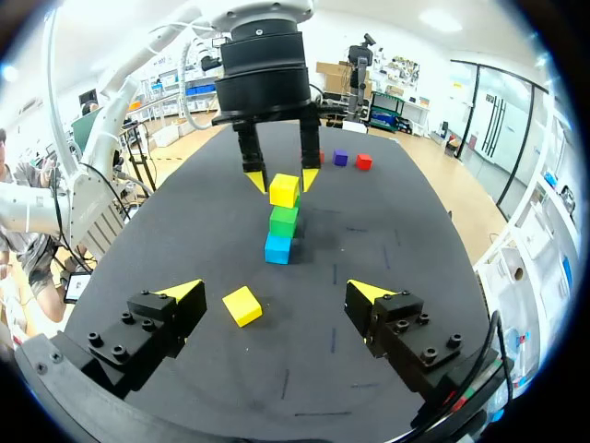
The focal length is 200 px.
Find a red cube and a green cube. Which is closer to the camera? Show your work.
Red cube: at (363, 159), depth ~ 43.2 cm
Green cube: at (283, 217), depth ~ 23.4 cm
Compare the depths: 23.4 < 43.2
Answer: green cube
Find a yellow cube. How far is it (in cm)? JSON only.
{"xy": [242, 305], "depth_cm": 18.1}
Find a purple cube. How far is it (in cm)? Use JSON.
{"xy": [341, 157], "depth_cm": 44.3}
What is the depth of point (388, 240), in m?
0.285
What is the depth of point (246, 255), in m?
0.263
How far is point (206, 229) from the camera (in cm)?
29.6
